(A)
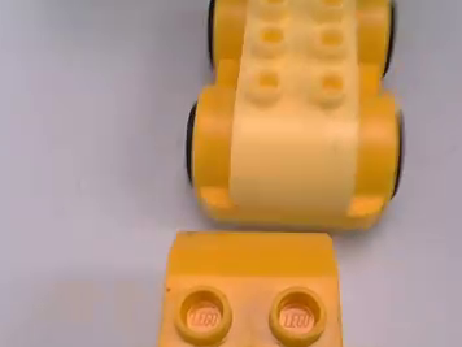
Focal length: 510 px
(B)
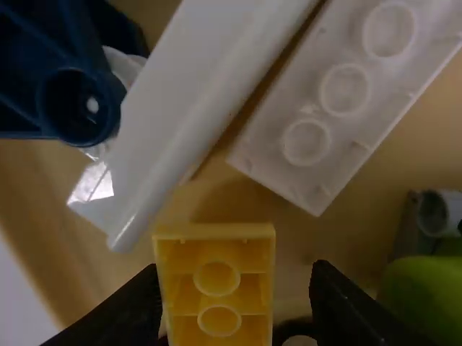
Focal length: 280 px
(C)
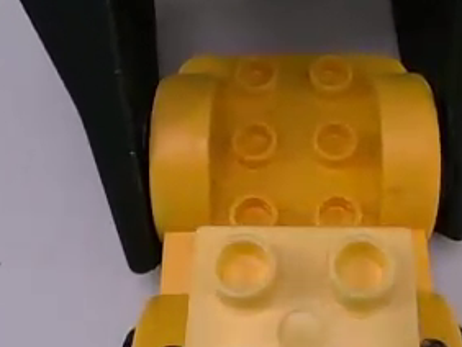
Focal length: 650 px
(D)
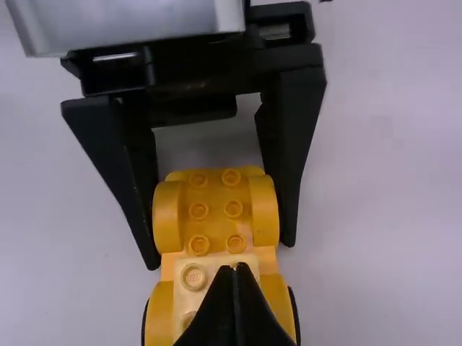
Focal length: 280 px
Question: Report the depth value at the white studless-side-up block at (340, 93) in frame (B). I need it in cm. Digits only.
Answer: 7.3

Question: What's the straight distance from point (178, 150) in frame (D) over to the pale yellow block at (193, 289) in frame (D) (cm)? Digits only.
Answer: 9.0

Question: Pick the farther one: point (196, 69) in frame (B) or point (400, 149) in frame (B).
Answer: point (400, 149) in frame (B)

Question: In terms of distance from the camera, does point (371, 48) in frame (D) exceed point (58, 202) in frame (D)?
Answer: Yes.

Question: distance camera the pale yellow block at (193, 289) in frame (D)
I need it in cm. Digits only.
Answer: 10.4

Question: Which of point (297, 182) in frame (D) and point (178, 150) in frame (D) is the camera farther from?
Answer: point (178, 150) in frame (D)

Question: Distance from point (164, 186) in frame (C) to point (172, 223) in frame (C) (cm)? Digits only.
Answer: 0.7

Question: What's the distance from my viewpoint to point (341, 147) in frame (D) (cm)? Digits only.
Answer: 16.8

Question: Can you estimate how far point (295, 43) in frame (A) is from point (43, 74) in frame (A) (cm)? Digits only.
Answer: 10.3

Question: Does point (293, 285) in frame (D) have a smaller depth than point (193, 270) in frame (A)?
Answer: No.

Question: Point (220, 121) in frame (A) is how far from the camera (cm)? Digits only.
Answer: 13.6

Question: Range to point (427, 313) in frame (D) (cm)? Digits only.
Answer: 12.8

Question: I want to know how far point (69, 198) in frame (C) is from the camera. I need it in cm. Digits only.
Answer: 15.2

